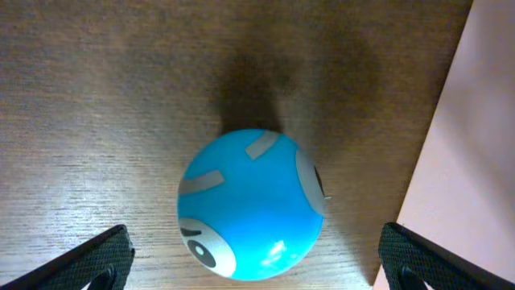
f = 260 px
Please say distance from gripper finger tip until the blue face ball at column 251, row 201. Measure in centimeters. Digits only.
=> 2.0
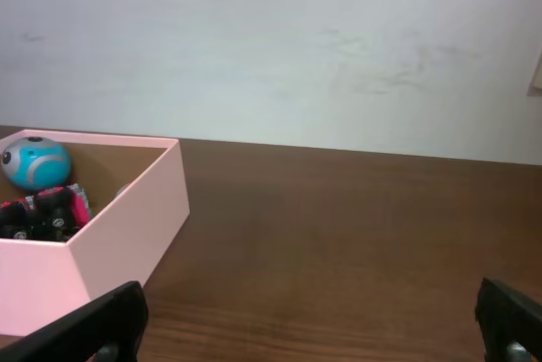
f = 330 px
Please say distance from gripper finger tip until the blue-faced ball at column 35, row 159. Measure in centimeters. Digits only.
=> 37.8
